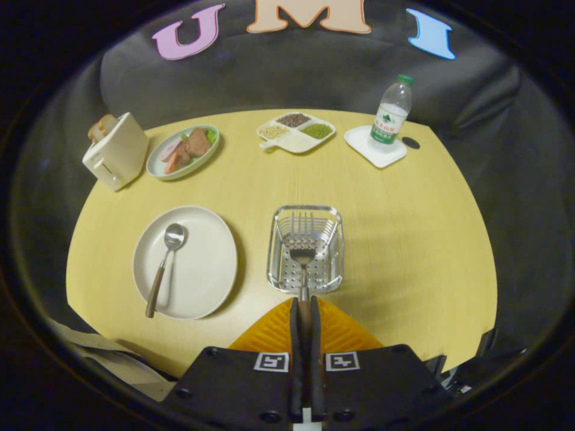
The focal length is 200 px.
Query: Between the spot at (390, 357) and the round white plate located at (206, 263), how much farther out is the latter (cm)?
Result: 23.6 cm
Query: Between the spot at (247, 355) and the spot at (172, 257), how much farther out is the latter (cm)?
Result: 23.1 cm
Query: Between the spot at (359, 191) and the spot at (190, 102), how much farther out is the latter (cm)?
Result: 19.1 cm
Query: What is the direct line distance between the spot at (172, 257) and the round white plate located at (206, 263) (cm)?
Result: 7.4 cm
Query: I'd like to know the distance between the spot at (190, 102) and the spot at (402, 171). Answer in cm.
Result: 73.9 cm
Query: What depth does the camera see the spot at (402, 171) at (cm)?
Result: 37.2 cm
